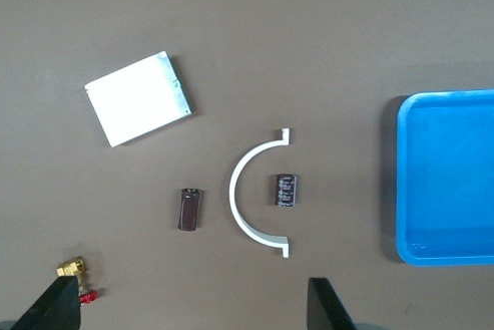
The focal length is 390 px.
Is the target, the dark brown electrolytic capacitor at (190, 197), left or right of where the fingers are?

left

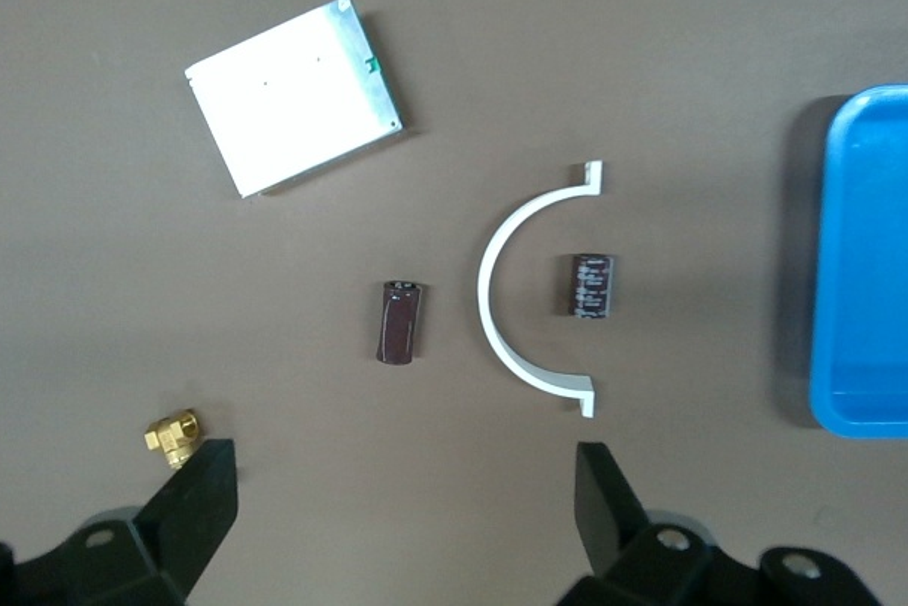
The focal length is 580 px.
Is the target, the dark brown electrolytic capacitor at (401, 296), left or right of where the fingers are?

left

